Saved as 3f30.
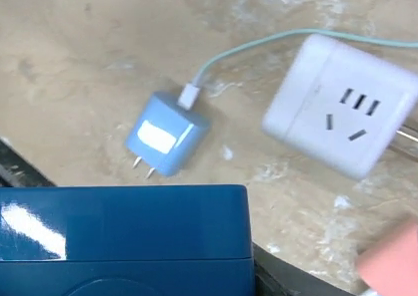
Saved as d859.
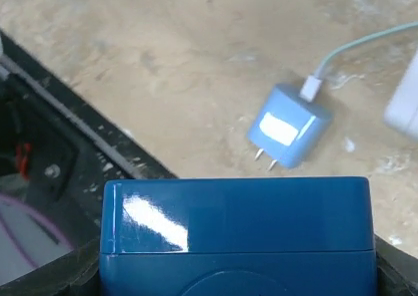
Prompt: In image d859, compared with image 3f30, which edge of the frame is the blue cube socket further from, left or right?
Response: Left.

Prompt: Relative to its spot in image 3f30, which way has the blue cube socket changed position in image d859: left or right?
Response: Right.

